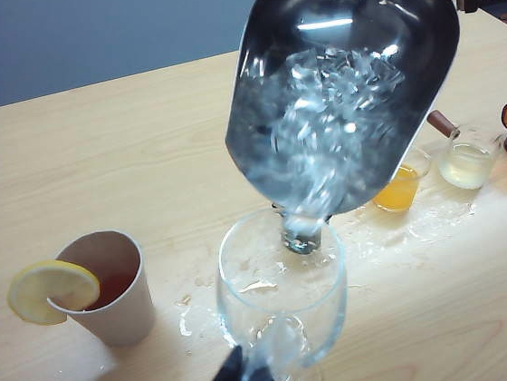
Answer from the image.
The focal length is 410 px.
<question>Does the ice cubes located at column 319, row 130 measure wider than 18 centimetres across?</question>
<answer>No.</answer>
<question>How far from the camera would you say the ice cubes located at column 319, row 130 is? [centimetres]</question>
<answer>22.5</answer>
